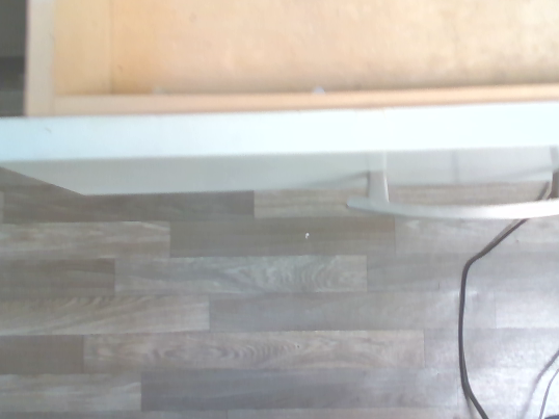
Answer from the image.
<question>How far is the handle at (472,211) from where the picture was taken?</question>
<answer>About 34.0 centimeters</answer>
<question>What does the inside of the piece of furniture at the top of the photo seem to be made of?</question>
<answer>Light-coloured wood</answer>
<question>Which lies at a shorter distance from the camera: point (531,90) or point (529,302)?</question>
<answer>Point (531,90)</answer>
<question>Give me the direct distance from the handle at (472,211) to point (522,363).</question>
<answer>About 81.3 centimeters</answer>
<question>Quick one: depth of point (371,288)?</question>
<answer>About 108.2 centimeters</answer>
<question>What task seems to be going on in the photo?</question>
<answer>Opening or closing a drawer</answer>
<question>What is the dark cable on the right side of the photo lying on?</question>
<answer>The plank-patterned floor</answer>
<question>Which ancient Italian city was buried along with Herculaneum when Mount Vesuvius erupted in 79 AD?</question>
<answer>Pompeii</answer>
